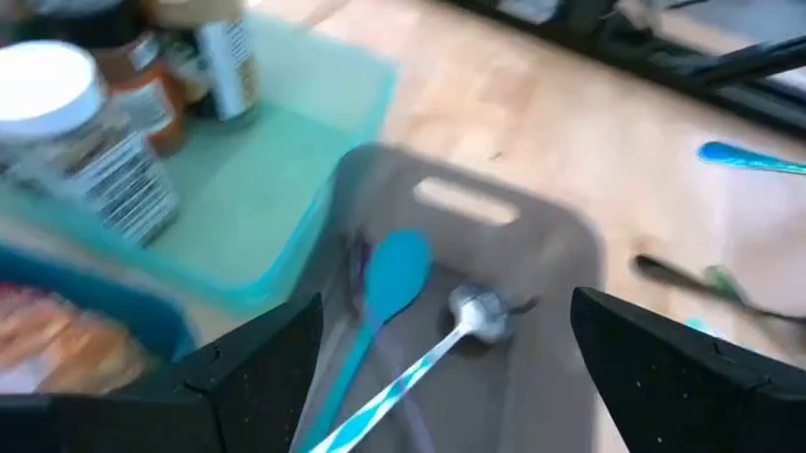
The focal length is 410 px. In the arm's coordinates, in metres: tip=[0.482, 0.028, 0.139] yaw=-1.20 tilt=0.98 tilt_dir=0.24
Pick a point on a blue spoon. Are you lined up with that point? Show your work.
Blue spoon: pixel (393, 272)
Spot straight below the gripper: (386, 396)
Gap right in the image ≈ 0.004 m
Gap up in the image ≈ 0.076 m
Image right, in the arm's axes = (cos(yaw), sin(yaw)) = (cos(-1.20), sin(-1.20)) = (0.362, -0.932)
Image up, in the arm's axes = (-sin(yaw), cos(yaw)) = (0.932, 0.362)
Move = gap right * image right + gap up * image up = 0.004 * (0.362, -0.932) + 0.076 * (0.932, 0.362) = (0.072, 0.024) m
New position = tip + move = (0.482, 0.028) + (0.072, 0.024) = (0.554, 0.052) m
Length of the move = sqrt(0.072^2 + 0.024^2) = 0.076 m
Lined up (within 0.02 m)? 0.076 >= 0.02, so no
